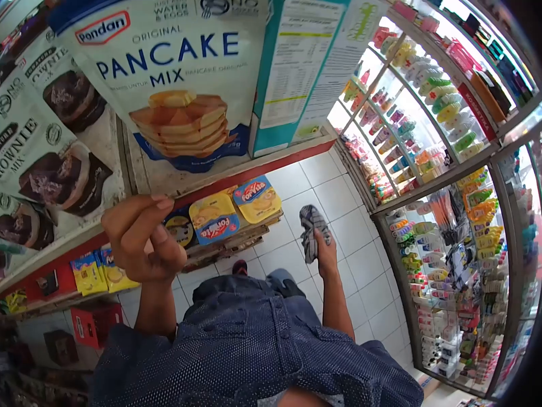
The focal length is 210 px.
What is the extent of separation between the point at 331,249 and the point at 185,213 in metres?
0.417

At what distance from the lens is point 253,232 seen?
3.206 feet

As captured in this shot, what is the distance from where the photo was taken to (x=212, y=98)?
123mm

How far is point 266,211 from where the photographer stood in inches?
22.10

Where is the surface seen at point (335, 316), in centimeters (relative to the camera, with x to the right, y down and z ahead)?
(16.6, 27.5, 44.3)

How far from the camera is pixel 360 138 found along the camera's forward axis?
150.3 centimetres

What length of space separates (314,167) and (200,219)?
4.137 ft

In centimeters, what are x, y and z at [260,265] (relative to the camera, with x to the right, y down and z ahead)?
(-6.4, 42.7, 138.4)

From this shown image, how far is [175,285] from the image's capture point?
130.7 centimetres

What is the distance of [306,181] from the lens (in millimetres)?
1558

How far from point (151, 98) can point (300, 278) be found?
1.343 meters

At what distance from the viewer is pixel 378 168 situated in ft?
4.732

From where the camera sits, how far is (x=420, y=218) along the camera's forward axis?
1513 millimetres

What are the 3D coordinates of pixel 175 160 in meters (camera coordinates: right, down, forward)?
(-0.088, -0.041, 0.177)

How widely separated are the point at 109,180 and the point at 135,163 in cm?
3.8

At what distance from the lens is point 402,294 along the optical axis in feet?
4.578

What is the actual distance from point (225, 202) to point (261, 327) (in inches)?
12.56
